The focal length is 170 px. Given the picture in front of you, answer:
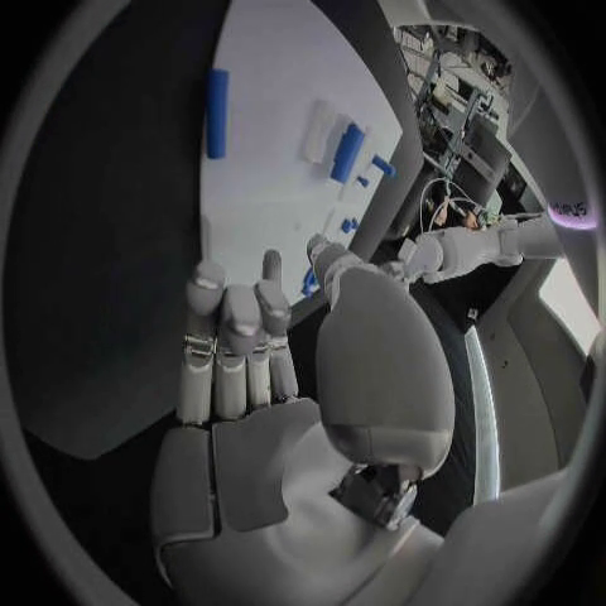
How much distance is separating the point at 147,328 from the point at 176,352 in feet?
0.230

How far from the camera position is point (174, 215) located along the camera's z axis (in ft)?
0.370

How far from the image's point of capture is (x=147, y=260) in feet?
0.369

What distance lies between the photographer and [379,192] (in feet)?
1.221

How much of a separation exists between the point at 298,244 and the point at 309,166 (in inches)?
4.23

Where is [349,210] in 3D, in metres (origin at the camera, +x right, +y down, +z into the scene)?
(0.101, -0.148, 0.313)

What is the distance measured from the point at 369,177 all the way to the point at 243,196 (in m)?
0.265

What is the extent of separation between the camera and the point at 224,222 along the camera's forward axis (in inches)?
5.92

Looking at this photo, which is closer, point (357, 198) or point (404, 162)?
point (357, 198)

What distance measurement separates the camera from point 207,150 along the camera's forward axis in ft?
0.288

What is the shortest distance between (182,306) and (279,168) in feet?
0.548

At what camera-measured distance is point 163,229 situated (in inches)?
4.37

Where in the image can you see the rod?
(217, 111)

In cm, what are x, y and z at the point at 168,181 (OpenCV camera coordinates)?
(-9.8, -7.3, 9.3)

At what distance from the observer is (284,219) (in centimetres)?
21.2

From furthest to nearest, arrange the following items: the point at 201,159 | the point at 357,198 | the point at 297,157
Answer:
the point at 357,198 > the point at 297,157 > the point at 201,159

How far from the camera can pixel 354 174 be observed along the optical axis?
0.802 feet

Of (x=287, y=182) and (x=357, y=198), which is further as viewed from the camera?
(x=357, y=198)
